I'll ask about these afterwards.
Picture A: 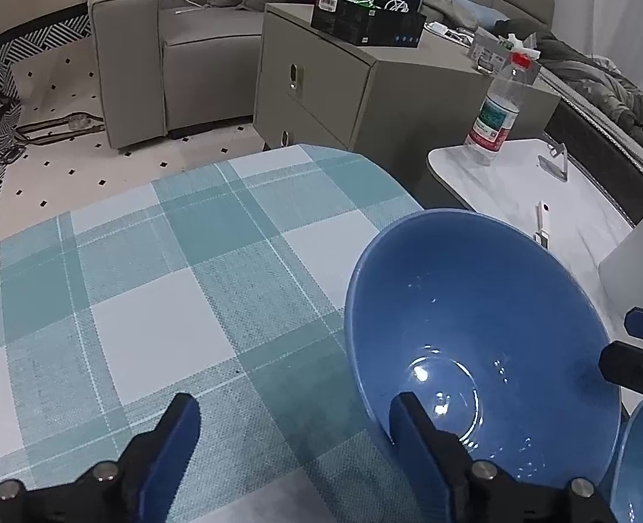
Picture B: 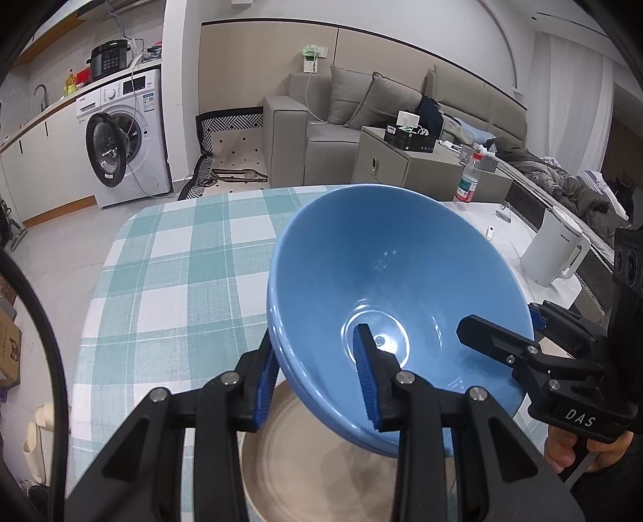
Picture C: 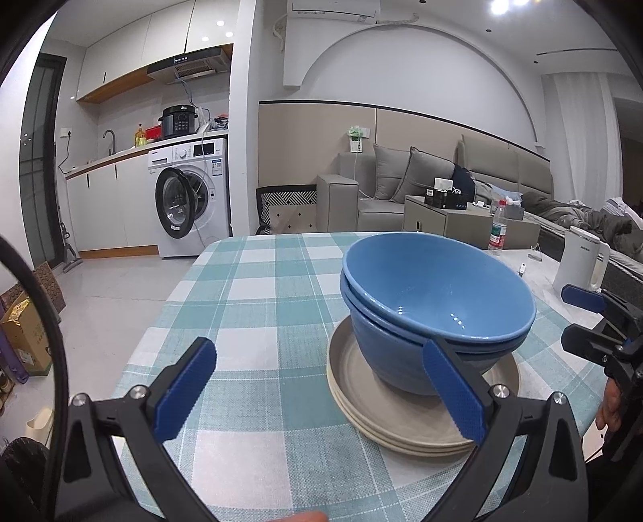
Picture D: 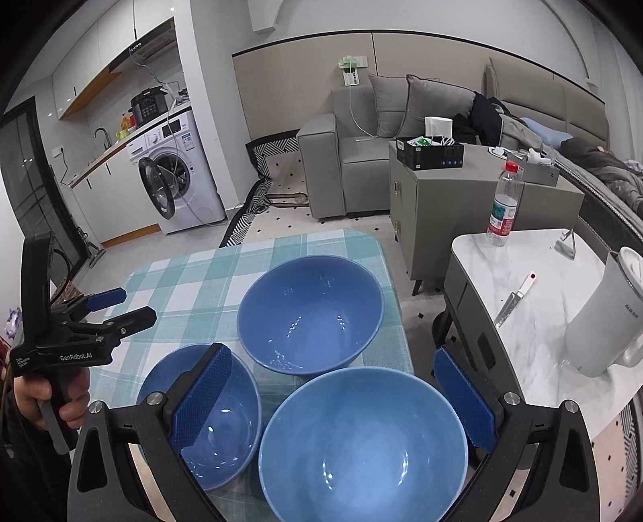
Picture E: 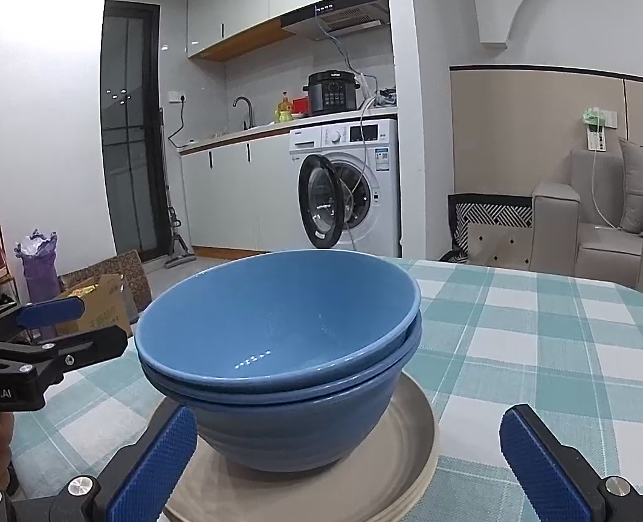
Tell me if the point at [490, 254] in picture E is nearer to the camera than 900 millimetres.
no
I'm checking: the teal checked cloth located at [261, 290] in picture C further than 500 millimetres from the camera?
no
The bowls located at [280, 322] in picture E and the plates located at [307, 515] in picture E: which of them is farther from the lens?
the bowls
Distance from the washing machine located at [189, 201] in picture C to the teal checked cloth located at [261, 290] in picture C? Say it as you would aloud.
one thousand two hundred five millimetres
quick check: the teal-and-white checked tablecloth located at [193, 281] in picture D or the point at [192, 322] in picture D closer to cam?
the point at [192, 322] in picture D
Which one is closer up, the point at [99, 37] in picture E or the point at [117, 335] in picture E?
the point at [117, 335] in picture E
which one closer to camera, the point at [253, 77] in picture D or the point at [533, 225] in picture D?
the point at [533, 225] in picture D
